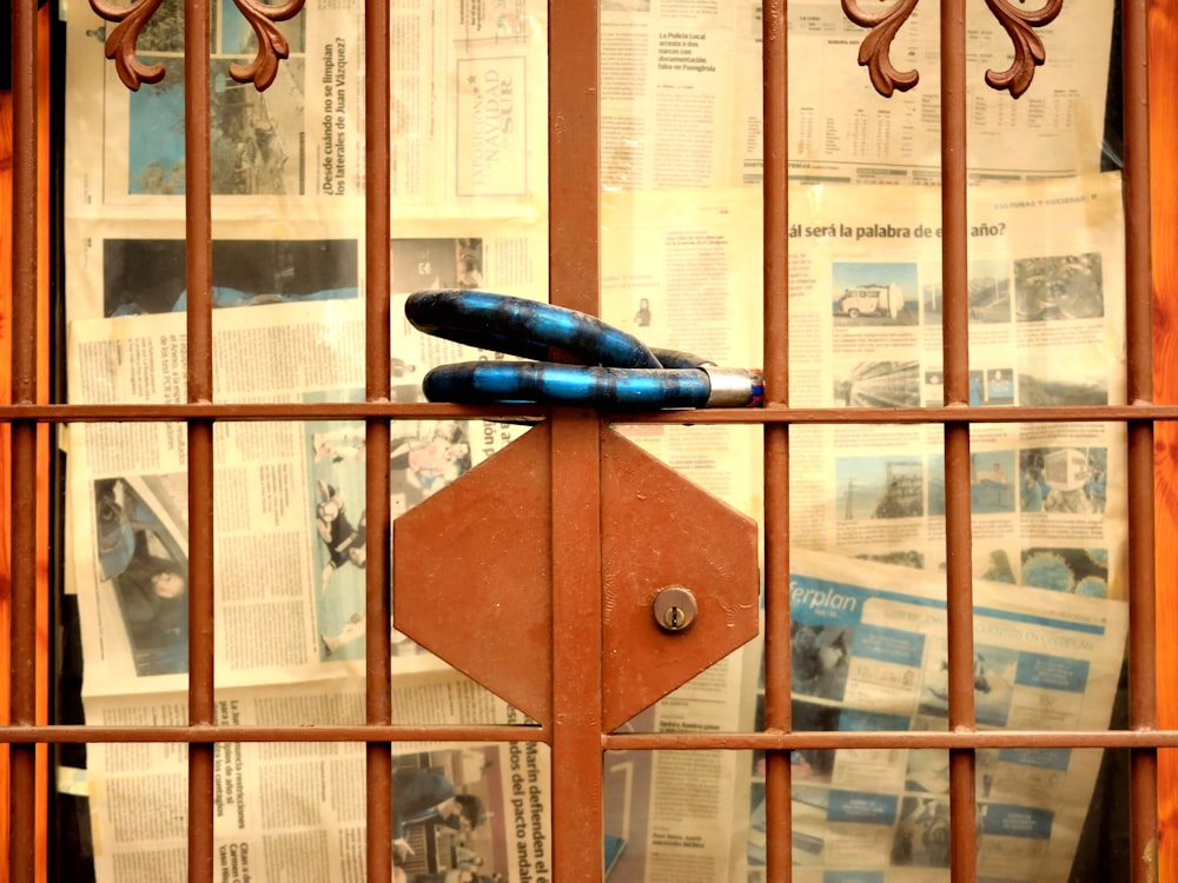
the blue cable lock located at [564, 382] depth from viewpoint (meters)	0.724
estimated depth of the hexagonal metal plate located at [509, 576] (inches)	29.6
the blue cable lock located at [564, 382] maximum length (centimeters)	17.3
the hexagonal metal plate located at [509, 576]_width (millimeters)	179
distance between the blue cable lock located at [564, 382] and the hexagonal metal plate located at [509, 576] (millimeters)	102
